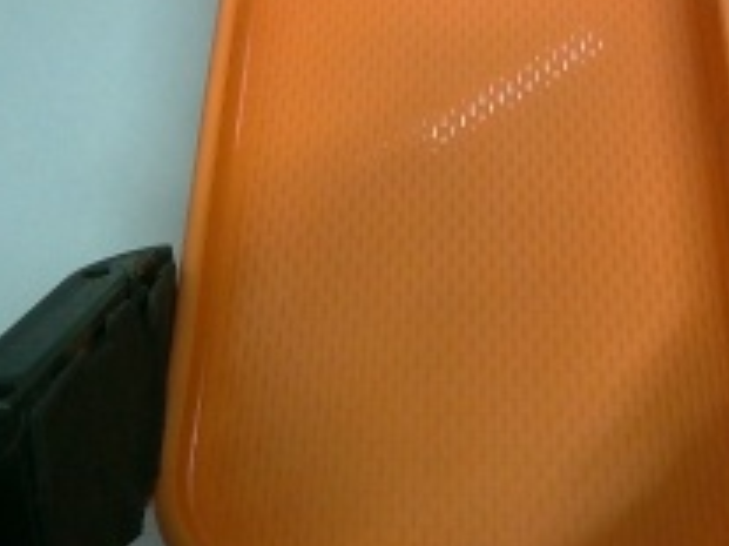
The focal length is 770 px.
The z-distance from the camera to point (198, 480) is 8.6 centimeters.
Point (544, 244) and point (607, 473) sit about 2.8 centimeters from each other.
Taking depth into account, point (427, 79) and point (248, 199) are 2.9 centimeters apart.
